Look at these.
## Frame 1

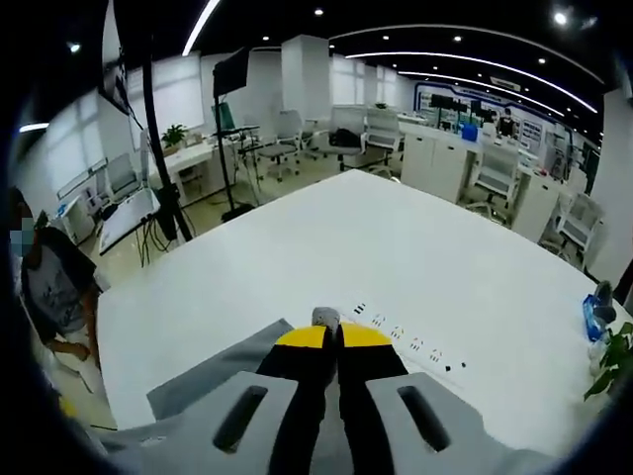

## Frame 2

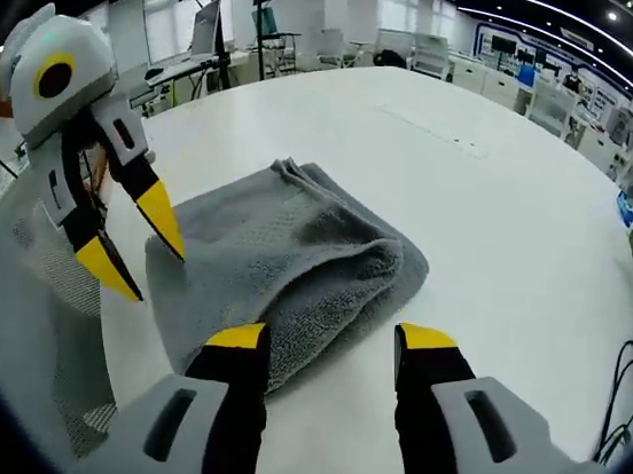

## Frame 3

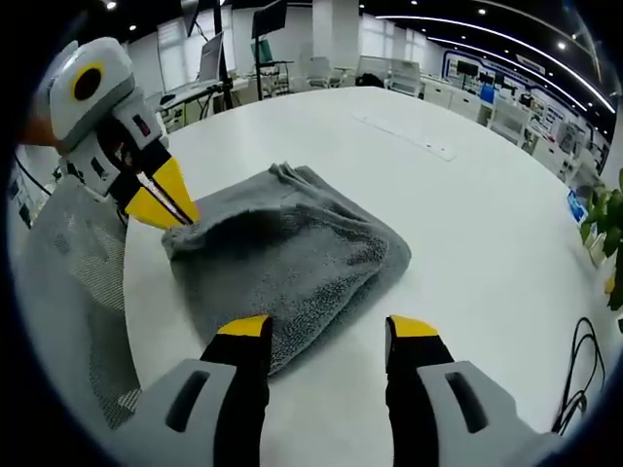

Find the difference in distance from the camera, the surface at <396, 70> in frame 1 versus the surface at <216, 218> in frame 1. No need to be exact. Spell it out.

Ten feet

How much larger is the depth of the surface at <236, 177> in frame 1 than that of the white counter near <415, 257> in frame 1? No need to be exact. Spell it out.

Nine feet

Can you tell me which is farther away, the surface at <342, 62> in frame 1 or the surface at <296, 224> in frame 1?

The surface at <342, 62> in frame 1

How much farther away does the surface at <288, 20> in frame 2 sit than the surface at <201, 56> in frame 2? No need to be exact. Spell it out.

Eight feet

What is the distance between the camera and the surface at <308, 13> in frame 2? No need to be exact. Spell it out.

Eleven feet

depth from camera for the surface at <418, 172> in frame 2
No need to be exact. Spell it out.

One foot

